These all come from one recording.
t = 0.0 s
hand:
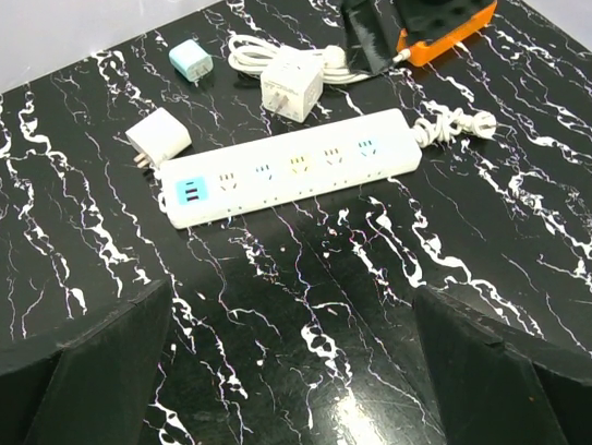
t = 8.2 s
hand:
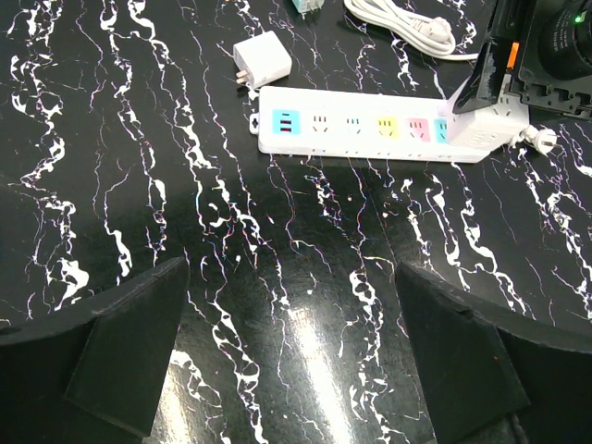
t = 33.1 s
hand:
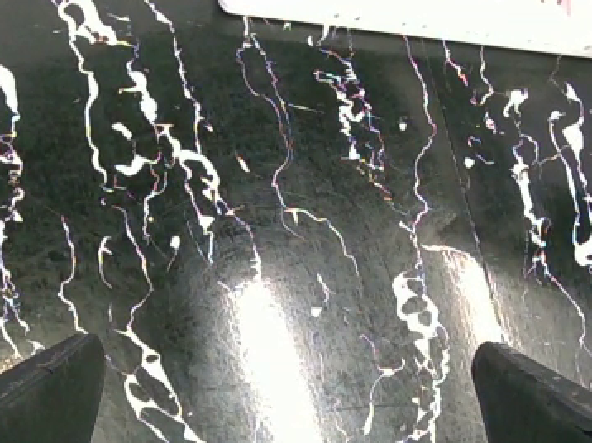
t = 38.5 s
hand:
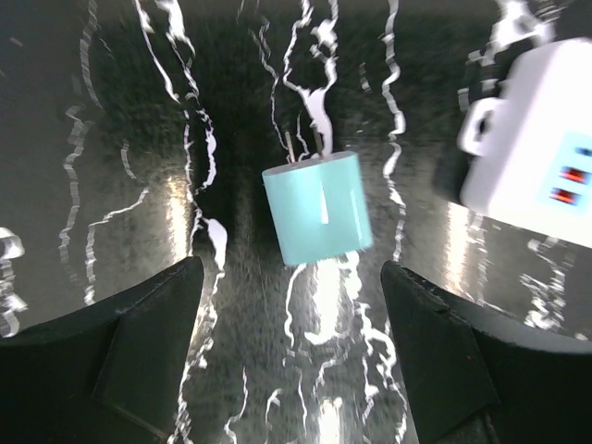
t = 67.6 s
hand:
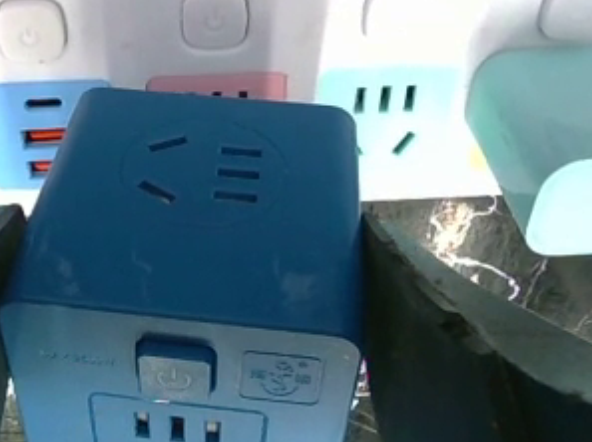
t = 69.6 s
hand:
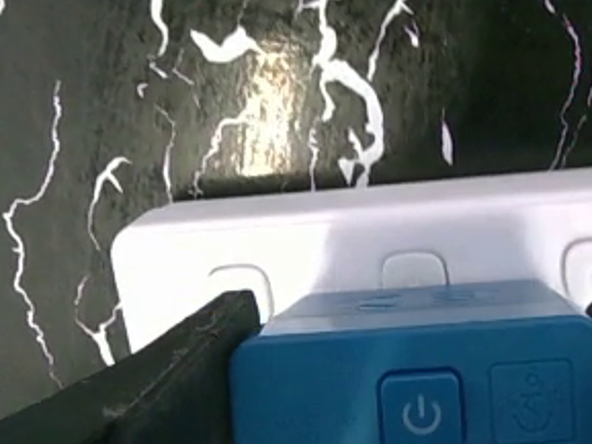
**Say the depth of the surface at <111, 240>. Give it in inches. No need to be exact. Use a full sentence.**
The surface at <111, 240> sits 9 in from the camera.

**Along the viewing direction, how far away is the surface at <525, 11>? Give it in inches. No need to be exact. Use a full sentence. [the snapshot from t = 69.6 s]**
Along the camera's viewing axis, the surface at <525, 11> is 7 in out.

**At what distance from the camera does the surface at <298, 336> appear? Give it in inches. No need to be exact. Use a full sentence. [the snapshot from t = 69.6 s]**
The surface at <298, 336> has a depth from the camera of 5 in.

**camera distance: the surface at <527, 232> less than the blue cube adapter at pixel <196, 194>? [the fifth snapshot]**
No

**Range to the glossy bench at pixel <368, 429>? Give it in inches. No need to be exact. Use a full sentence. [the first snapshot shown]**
Seen from the camera, the glossy bench at pixel <368, 429> lies at a depth of 15 in.

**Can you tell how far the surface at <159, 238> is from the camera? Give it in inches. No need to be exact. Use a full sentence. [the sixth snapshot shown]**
The range from the camera to the surface at <159, 238> is 8 in.

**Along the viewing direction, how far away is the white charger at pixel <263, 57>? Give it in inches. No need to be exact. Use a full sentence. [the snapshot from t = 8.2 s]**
The white charger at pixel <263, 57> is at a depth of 18 in.

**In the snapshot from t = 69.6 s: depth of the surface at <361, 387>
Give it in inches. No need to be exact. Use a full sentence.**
Seen from the camera, the surface at <361, 387> lies at a depth of 5 in.

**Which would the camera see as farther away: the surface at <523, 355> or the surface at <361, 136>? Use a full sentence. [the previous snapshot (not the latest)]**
From the camera's viewpoint, the farther of the surface at <523, 355> and the surface at <361, 136> is the surface at <361, 136>.

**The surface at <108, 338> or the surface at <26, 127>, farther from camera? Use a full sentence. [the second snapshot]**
Of the surface at <108, 338> and the surface at <26, 127>, the camera is farther from the surface at <26, 127>.

